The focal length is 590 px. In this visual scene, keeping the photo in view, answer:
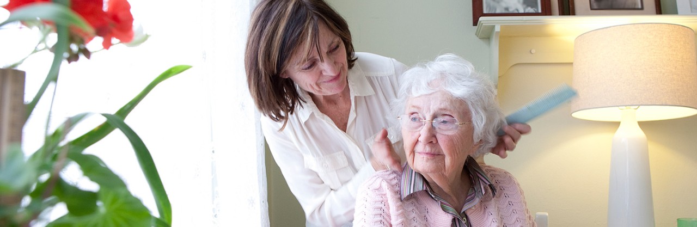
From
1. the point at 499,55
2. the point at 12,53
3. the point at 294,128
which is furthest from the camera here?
the point at 499,55

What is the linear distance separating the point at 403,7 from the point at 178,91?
1343mm

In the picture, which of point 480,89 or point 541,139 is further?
point 541,139

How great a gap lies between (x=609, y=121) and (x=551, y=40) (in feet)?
1.22

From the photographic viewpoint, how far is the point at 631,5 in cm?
225

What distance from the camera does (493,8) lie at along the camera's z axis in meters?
2.27

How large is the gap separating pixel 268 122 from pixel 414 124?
471 mm

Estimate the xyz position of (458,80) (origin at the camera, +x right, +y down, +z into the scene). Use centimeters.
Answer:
(27, -8, 146)

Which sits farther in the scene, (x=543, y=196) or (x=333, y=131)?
(x=543, y=196)

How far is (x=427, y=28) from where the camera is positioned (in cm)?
235

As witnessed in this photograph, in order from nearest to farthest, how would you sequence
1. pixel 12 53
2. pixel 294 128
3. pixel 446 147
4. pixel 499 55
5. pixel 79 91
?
pixel 12 53
pixel 79 91
pixel 446 147
pixel 294 128
pixel 499 55

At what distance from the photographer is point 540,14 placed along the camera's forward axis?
7.32 ft

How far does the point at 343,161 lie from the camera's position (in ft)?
5.62

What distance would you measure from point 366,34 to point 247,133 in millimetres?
916

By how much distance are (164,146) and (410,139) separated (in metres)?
0.56

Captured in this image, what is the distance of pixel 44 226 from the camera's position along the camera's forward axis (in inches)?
16.9

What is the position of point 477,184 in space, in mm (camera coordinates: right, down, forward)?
(326, 179, 1501)

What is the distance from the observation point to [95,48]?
0.91 metres

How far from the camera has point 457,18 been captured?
7.68 feet

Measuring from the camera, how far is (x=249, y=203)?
1.58m

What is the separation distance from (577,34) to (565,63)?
130mm

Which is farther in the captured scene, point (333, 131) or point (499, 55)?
point (499, 55)

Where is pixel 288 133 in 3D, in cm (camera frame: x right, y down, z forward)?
(-17, 6, 170)
